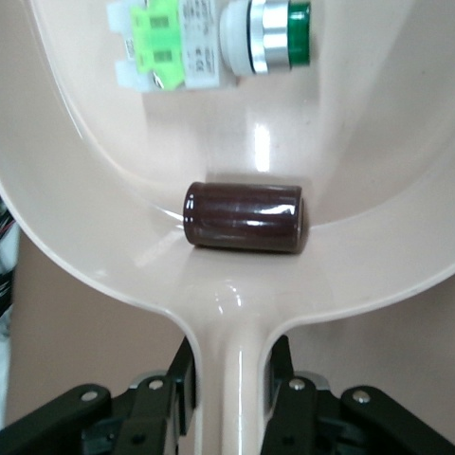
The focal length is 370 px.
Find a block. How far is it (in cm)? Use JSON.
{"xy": [245, 218], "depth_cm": 17.2}
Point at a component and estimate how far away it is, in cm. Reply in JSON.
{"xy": [209, 37], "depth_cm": 15.6}
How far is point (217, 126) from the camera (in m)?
0.180
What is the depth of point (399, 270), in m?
0.142
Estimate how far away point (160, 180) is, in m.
0.188
